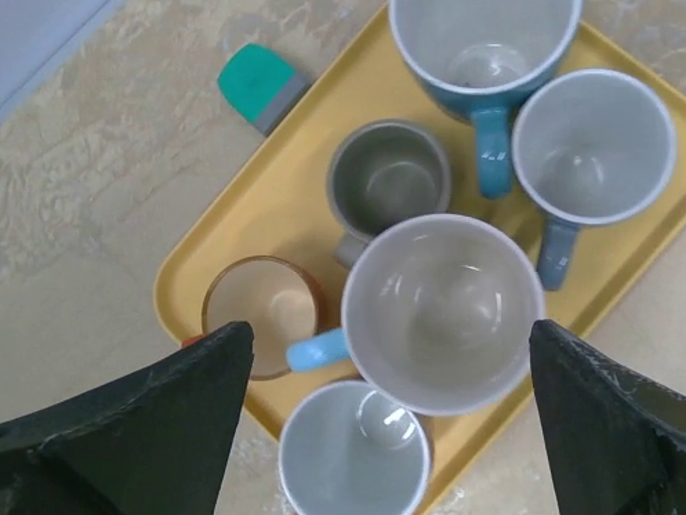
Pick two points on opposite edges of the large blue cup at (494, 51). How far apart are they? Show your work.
Actual size: about 7.6 cm
Endpoints: (390, 8), (552, 75)
Size in pixels = sqrt((552 - 390)^2 + (75 - 8)^2) = 175 px
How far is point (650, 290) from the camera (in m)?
0.309
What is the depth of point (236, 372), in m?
0.133
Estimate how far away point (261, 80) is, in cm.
33.0
